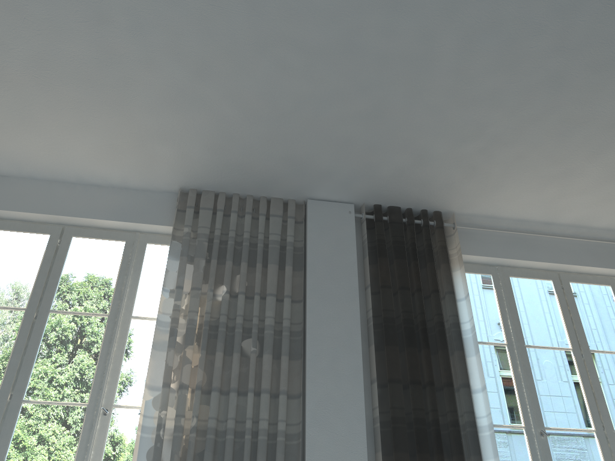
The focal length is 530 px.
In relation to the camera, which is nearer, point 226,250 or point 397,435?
point 397,435

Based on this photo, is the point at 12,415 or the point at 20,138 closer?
the point at 12,415

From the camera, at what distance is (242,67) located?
3.16 metres

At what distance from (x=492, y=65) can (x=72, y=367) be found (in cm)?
319

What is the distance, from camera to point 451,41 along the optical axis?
118 inches

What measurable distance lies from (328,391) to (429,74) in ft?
6.71

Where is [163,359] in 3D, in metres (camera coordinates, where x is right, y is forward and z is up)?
(-0.91, 3.38, -0.78)

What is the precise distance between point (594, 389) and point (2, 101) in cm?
455

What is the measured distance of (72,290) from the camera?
3.69 meters

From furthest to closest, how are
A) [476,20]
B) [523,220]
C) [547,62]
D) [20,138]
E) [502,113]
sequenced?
[523,220] → [20,138] → [502,113] → [547,62] → [476,20]

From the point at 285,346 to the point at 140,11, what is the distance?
217cm

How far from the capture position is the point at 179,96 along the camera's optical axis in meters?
3.35

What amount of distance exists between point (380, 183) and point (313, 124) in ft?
2.62

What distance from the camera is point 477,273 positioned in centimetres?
434

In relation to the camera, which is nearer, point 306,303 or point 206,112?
point 206,112

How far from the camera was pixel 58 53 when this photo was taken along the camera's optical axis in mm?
3082

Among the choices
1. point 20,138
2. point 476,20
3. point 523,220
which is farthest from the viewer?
point 523,220

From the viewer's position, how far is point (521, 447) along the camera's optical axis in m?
3.60

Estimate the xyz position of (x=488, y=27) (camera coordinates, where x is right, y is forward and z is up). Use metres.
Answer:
(0.99, 2.92, 1.15)

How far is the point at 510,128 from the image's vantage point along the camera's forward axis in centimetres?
356

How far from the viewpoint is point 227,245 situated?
3937mm

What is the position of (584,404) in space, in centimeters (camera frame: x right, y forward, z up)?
(200, 385, -121)

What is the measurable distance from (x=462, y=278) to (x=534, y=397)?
0.98m
